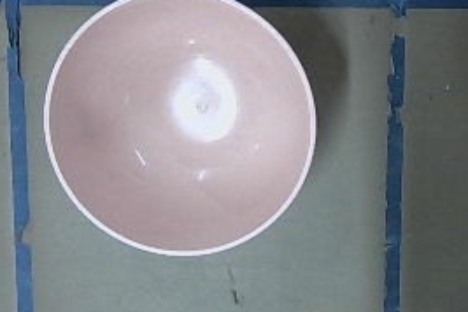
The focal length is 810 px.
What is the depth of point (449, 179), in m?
0.52
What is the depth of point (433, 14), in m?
0.51
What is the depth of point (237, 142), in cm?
51.1
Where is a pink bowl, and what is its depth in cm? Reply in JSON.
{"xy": [181, 107], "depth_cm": 50.9}
